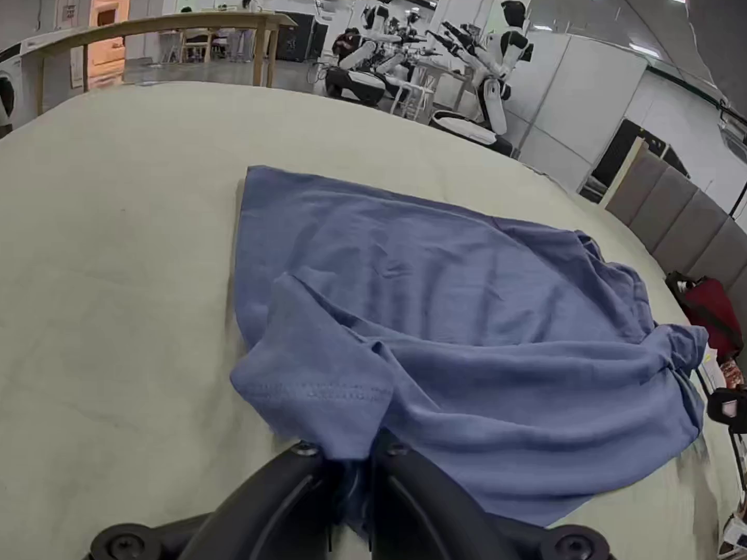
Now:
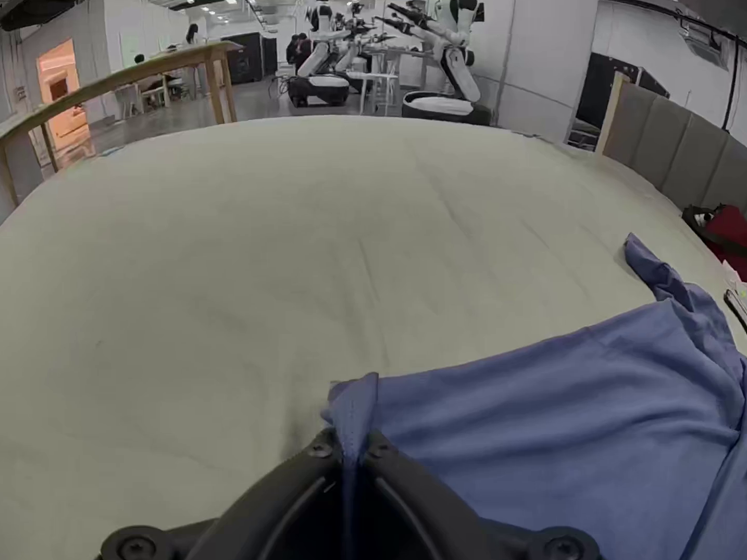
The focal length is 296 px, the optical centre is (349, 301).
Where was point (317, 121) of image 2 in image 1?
[348, 106]
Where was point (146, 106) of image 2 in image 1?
[185, 56]
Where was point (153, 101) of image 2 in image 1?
[193, 54]
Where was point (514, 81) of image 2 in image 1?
[542, 125]
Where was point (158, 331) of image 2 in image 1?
[178, 214]
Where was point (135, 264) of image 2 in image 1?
[165, 168]
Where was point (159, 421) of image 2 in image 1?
[161, 275]
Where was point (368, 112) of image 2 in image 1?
[397, 115]
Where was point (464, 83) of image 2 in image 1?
[495, 115]
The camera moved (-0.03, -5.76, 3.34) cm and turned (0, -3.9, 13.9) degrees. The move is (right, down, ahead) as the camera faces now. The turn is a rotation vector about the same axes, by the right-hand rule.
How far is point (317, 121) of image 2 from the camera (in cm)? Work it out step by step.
Same point in image 1: (348, 106)
Lens distortion: too large to triangulate
Estimated depth ≈ 64.0 cm
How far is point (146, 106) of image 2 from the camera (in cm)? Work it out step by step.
Same point in image 1: (185, 56)
Lens distortion: too large to triangulate
Estimated depth ≈ 416.5 cm
